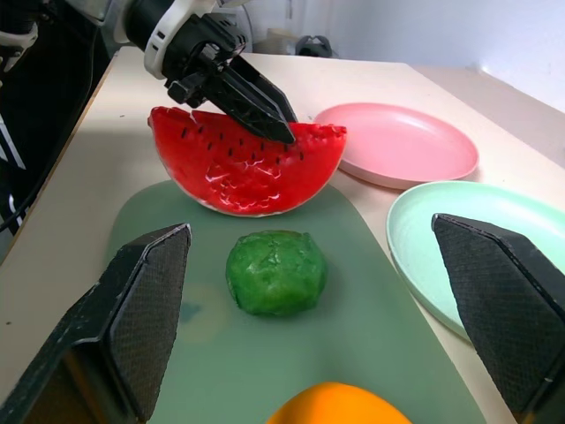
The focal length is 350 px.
point (x=96, y=99) vs point (x=528, y=379), which is further away
Use a full sentence.
In this photo, of point (x=96, y=99) and point (x=528, y=379), the more distant one is point (x=96, y=99).
point (x=438, y=344) vs point (x=28, y=43), which is further away
Use a full sentence.
In this photo, of point (x=438, y=344) and point (x=28, y=43), the more distant one is point (x=28, y=43).
point (x=197, y=98) vs point (x=131, y=306), which is further away
Use a full sentence.
In this photo, of point (x=197, y=98) and point (x=131, y=306), the more distant one is point (x=197, y=98).
Kindly provide the distance between point (x=438, y=344) and point (x=96, y=99). Give it in centimeters. Use a full sentence.
Measured point to point, point (x=438, y=344) and point (x=96, y=99) are 48.7 centimetres apart.
Say whether point (x=27, y=23) is located less than 20 centimetres from the camera that shot this.
No
what is distance between point (x=28, y=43) and point (x=27, y=23)
Give it in centimeters. Use a full sentence.
Going straight from point (x=28, y=43) to point (x=27, y=23) covers 2.3 centimetres.
